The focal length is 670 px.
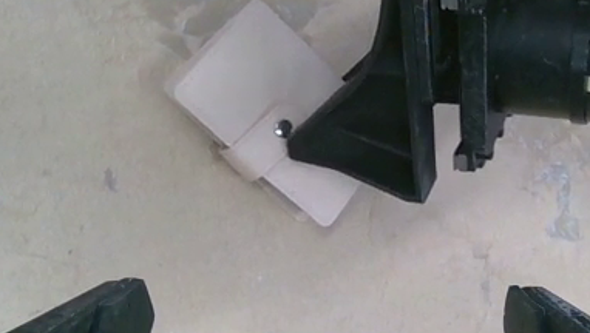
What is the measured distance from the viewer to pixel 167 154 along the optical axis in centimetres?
34.7

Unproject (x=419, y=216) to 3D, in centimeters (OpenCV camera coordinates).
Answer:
(7.7, 3.1, 40.2)

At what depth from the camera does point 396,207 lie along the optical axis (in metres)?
0.397

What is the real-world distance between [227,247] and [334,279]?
0.065m

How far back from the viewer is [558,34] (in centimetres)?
25.0

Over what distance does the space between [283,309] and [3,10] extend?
0.202 m

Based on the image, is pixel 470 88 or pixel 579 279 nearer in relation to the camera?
pixel 470 88

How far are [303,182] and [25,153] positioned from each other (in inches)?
5.29

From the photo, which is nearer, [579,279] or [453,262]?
[453,262]

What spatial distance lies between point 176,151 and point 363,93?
11.2 cm

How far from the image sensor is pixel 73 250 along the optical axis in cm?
32.3

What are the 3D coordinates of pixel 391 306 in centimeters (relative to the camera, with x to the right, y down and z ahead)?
(5.7, 8.3, 38.6)

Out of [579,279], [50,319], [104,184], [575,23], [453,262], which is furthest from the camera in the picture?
[579,279]

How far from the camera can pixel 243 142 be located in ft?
1.134

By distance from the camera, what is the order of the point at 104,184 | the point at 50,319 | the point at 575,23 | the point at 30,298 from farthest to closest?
the point at 104,184 → the point at 30,298 → the point at 575,23 → the point at 50,319

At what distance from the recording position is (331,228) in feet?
1.241

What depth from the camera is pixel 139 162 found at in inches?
13.45

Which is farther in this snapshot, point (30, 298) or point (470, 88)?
point (30, 298)

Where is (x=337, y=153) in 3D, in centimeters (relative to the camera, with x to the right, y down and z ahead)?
(2.1, -0.6, 31.6)

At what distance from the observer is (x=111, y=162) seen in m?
0.336

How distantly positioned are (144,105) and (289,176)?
0.269 feet

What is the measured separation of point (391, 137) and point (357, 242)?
10.7cm

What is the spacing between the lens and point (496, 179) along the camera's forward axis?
43.1 centimetres
